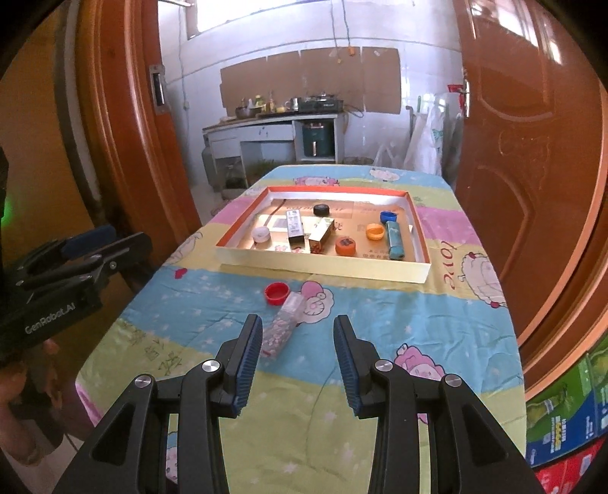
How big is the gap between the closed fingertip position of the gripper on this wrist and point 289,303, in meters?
0.126

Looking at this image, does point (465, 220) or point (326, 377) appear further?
point (465, 220)

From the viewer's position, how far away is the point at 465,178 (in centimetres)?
82.1

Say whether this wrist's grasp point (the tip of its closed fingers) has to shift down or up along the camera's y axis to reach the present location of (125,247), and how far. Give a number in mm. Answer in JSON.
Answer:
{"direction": "up", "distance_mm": 45}

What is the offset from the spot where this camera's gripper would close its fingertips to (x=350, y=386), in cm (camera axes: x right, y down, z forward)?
(1.8, 1.1, -5.2)

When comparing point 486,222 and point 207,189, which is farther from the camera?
point 207,189

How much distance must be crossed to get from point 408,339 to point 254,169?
2.114 m

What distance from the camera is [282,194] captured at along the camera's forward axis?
49.5cm

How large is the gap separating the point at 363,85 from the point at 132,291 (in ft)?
7.226

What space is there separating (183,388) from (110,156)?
0.364m

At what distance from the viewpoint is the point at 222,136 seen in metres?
1.774

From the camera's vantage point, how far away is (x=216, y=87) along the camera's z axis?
6.284 ft

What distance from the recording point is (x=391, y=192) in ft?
1.403

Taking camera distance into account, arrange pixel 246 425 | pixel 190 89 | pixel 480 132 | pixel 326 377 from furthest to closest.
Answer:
pixel 190 89, pixel 480 132, pixel 326 377, pixel 246 425

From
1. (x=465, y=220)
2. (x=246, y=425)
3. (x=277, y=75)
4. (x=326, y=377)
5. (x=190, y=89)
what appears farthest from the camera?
(x=190, y=89)

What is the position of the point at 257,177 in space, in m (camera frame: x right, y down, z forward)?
(-0.376, -0.747, 2.003)

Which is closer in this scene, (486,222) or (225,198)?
(486,222)

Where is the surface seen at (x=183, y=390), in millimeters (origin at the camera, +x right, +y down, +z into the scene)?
(-38, 42, 61)

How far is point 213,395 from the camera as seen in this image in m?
0.066

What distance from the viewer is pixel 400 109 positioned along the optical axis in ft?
5.327

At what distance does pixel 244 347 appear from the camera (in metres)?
0.091

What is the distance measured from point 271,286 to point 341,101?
5.899 ft

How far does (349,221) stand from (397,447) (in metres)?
0.374

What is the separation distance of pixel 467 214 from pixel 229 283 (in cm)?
100.5

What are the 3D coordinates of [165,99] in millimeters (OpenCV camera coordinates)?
(-239, -288, 295)

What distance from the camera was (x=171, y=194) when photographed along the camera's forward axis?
1.206 feet

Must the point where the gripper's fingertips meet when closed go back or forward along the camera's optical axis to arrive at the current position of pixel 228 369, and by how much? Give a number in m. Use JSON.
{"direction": "back", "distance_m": 0.053}
